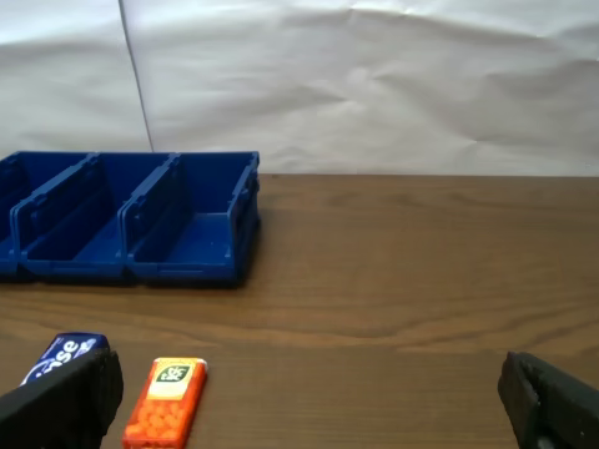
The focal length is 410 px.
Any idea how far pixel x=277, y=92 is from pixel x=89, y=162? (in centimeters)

24.6 cm

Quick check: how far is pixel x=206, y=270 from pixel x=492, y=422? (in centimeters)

24.9 cm

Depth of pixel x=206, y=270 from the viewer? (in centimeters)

36.4 cm

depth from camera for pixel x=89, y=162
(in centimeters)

46.0 cm

